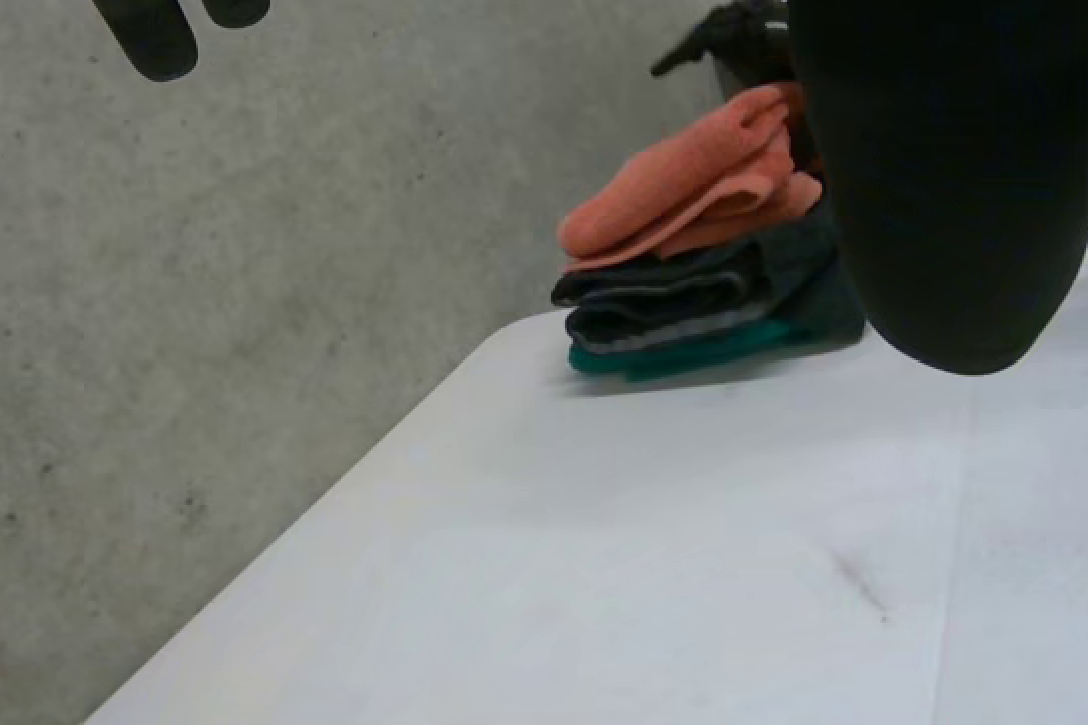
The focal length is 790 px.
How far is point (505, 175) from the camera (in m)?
1.063
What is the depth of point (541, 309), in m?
1.052
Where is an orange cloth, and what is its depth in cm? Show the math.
Pixel: (716, 183)
Opposite edges: (672, 138), (706, 245)
Span in pixels = sqrt((706 - 672)^2 + (245 - 138)^2) = 112 px
Physical span: about 8.2 cm
Distance from the camera = focal length * physical span / span in pixels = 790 * 8.2 / 112 = 57.8 cm
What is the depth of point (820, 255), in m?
0.537
